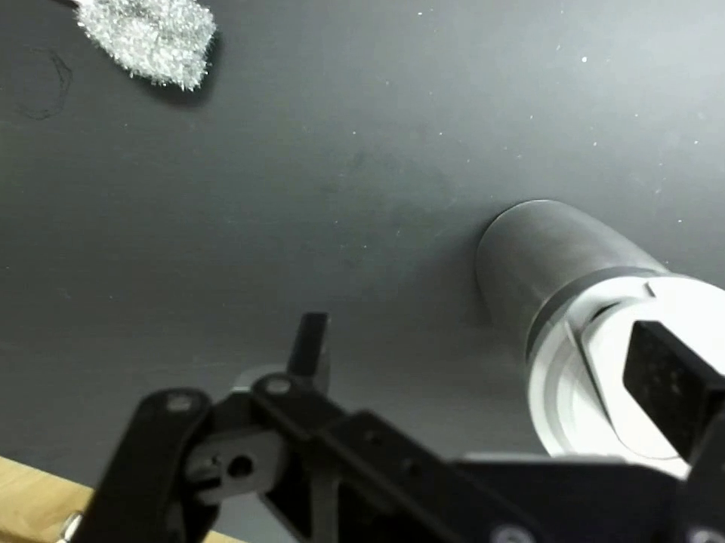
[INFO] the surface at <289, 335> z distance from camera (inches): 18.6
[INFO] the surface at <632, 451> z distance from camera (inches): 7.7
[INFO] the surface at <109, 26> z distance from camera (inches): 15.1
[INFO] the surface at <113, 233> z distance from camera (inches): 18.5
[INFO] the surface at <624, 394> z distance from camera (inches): 7.3
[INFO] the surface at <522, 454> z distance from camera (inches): 18.5
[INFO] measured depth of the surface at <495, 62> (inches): 15.7
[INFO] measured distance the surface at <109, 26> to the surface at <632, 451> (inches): 15.8
